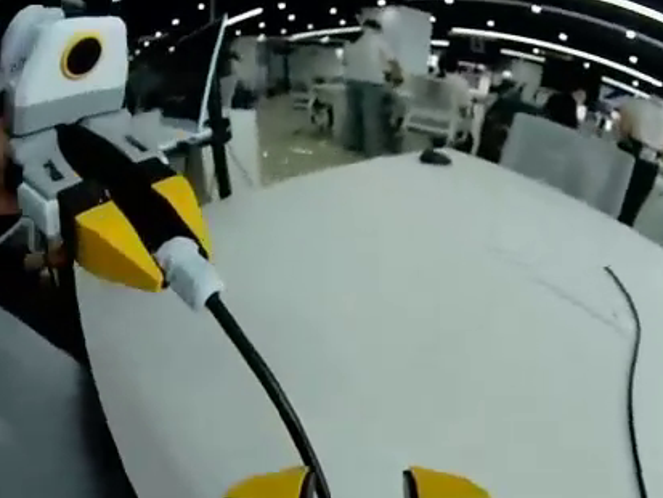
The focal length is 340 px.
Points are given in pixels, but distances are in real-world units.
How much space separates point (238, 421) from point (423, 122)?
10.240 ft

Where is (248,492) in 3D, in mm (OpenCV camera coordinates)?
(-24, 65, 73)

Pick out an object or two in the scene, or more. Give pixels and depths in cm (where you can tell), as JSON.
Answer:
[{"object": "gland", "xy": [193, 275], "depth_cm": 12.3}, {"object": "cable", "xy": [273, 389]}]

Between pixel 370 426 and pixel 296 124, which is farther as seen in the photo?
pixel 296 124

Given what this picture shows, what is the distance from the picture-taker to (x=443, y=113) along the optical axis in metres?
2.765

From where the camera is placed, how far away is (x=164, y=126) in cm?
72.4

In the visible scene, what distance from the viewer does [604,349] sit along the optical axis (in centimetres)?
32.6

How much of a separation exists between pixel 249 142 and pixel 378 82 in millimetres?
1870

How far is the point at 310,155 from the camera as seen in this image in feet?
12.108

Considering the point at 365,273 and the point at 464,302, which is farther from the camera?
the point at 365,273

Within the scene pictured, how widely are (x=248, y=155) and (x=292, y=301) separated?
72.60 inches

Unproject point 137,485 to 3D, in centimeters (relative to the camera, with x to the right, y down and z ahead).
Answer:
(-16.4, 18.2, 19.2)

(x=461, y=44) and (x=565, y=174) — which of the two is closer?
(x=565, y=174)

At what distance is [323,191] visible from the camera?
2.350ft

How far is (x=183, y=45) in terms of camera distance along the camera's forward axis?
664 mm

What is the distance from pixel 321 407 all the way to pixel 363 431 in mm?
44

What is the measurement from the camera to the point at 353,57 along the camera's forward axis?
3.235 meters

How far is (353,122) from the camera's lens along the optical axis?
364.4 centimetres
